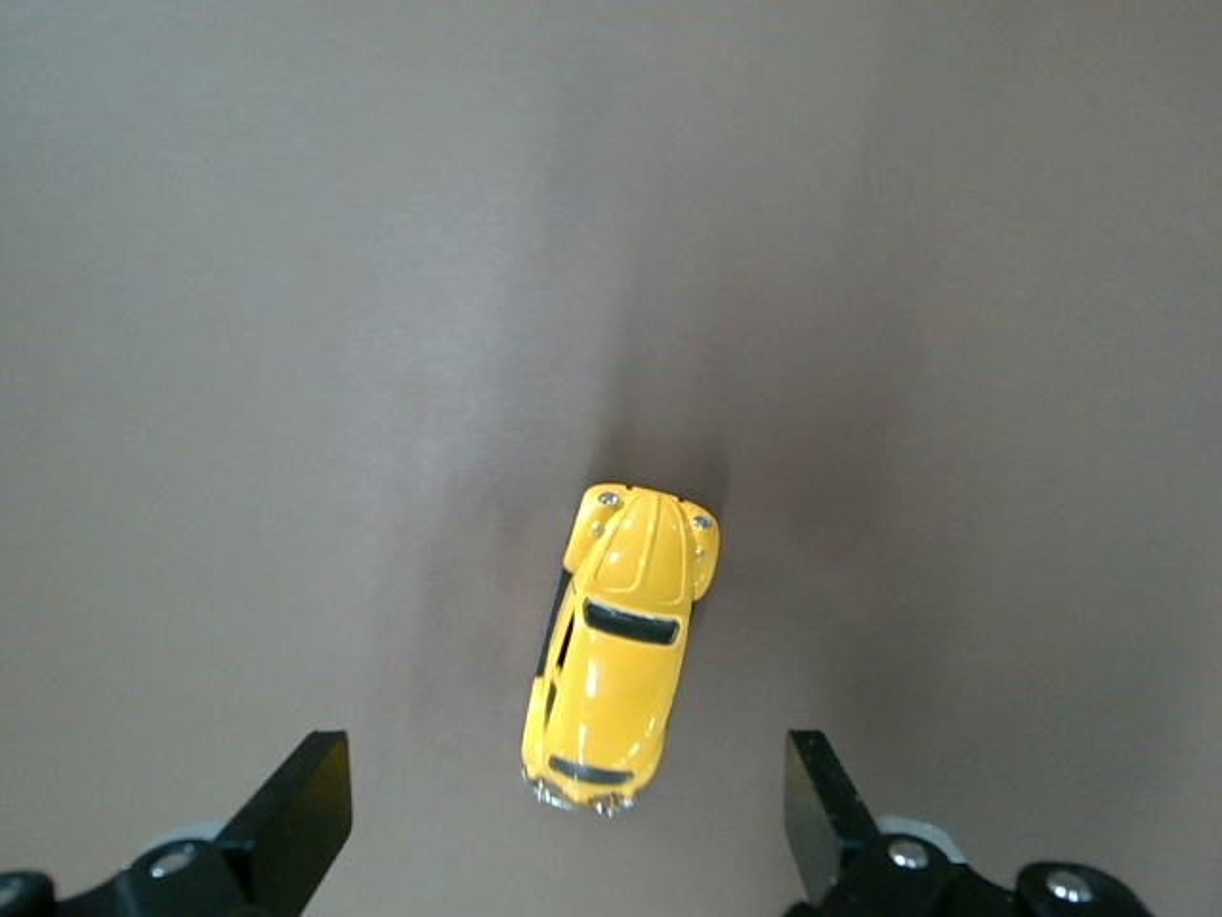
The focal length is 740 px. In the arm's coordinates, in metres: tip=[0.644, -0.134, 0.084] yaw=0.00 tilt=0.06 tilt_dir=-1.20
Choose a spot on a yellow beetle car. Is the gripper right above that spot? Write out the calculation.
Yellow beetle car: at (642, 545)
Where the gripper would land: (578, 650)
Gap right in the picture ≈ 0.020 m
Gap up in the picture ≈ 0.030 m
Picture right, in the arm's axes = (cos(yaw), sin(yaw)) = (cos(0.00), sin(0.00)) = (1.000, 0.000)
Picture up, in the arm's axes = (-sin(yaw), cos(yaw)) = (0.000, 1.000)
Move = gap right × picture right + gap up × picture up = 0.020 × (1.000, 0.000) + 0.030 × (0.000, 1.000) = (0.020, 0.030) m
New position = tip + move = (0.644, -0.134) + (0.020, 0.030) = (0.664, -0.104) m
Length of the move = √(0.020² + 0.030²) = 0.036 m
Lined up (within 0.02 m)? 0.036 ≥ 0.02, so no
